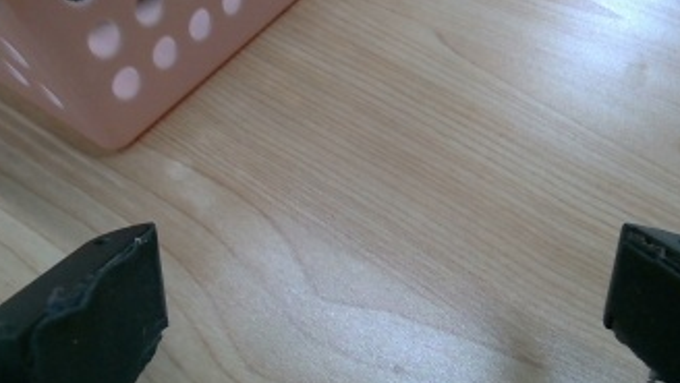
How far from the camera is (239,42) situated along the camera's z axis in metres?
0.161

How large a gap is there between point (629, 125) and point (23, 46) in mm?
177

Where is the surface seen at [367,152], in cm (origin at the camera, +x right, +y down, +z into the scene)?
(0.9, -1.2, 14.5)

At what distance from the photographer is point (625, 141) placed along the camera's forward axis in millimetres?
148

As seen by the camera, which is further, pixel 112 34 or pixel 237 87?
pixel 237 87

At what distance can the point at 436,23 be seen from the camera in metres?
0.177

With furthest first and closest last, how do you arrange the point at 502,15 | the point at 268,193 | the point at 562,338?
the point at 502,15, the point at 268,193, the point at 562,338

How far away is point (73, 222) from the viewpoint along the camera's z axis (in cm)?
13.0

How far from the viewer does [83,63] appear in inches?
4.45

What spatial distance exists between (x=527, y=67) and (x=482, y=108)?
2.8cm

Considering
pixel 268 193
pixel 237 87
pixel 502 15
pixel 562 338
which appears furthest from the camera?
pixel 502 15

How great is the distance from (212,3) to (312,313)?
0.321 feet

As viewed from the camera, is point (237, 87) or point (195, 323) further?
point (237, 87)

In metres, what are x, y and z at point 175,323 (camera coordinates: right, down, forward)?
(-0.043, 0.034, 0.115)

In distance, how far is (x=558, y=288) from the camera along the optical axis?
0.122 m

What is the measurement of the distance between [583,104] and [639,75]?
2.9 cm

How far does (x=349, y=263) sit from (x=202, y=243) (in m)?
0.042

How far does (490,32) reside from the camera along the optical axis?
175 mm

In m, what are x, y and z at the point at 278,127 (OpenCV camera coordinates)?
(-0.020, -0.021, 0.149)

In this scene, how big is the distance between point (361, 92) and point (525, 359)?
0.098 meters

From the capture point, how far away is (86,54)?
0.368 feet

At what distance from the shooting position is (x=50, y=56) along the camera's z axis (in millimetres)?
107

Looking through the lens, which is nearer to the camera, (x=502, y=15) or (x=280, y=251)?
(x=280, y=251)
